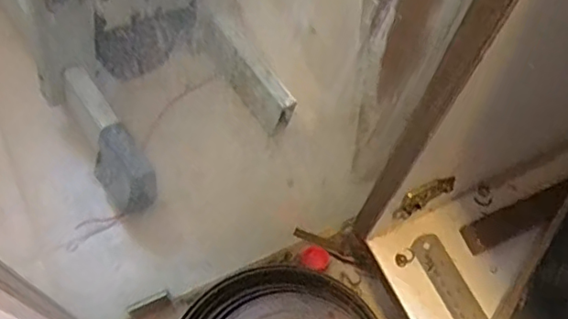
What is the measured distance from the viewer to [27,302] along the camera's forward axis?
1.451ft

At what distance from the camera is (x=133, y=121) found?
75.8cm

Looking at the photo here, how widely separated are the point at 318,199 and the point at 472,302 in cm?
26.6

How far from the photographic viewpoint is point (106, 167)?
67.0cm

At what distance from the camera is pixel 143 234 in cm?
71.6

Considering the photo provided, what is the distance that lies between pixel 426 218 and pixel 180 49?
409 mm

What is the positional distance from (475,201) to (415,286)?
104 mm

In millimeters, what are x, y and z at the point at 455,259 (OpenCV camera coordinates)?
(153, 90, 536)

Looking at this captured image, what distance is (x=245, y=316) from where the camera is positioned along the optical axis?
622mm

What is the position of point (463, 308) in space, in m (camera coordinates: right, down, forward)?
(0.155, 0.128, 0.519)

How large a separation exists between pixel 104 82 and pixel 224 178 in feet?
0.633

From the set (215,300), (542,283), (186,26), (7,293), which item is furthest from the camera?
(186,26)

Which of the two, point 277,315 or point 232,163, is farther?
point 232,163

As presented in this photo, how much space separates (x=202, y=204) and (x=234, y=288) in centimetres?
14.0

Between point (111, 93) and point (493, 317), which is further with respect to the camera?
point (111, 93)

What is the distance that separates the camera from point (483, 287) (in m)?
0.528

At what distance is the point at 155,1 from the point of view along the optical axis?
708 mm

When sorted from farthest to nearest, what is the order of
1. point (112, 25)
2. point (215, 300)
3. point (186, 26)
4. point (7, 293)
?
point (186, 26) → point (112, 25) → point (215, 300) → point (7, 293)

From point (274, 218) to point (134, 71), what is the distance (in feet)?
0.853

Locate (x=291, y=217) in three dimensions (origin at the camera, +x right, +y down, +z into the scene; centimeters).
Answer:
(1.0, 7.2, 74.2)

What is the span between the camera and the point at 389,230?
0.541m

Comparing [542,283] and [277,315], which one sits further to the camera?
[277,315]

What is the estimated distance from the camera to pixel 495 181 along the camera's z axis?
0.578 m
